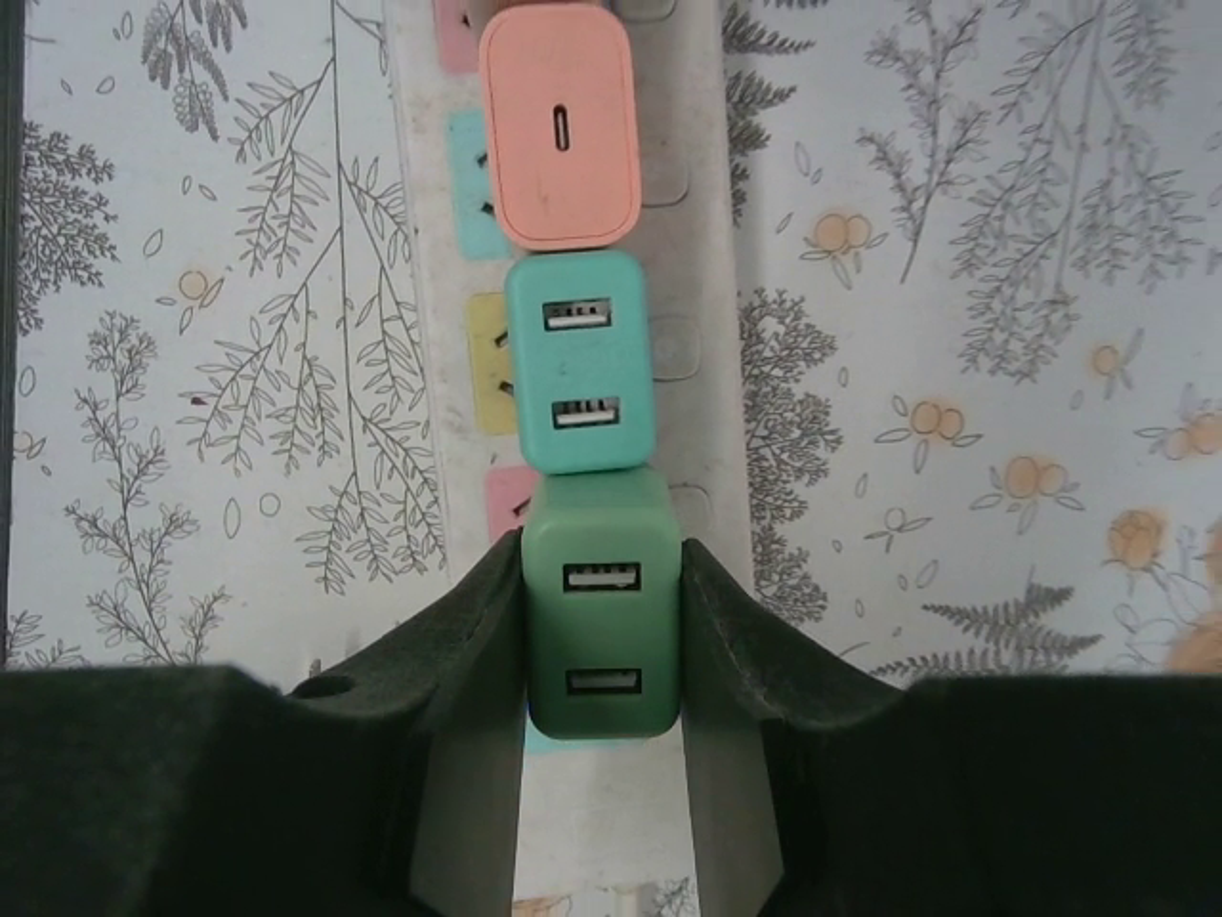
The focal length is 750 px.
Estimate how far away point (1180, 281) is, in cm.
22.4
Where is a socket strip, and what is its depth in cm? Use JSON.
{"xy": [680, 239], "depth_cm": 18.0}
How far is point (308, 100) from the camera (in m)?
0.20
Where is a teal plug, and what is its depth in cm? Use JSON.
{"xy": [575, 304], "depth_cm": 13.6}
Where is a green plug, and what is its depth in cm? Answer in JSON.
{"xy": [600, 535], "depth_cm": 12.0}
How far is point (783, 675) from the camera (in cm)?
8.0
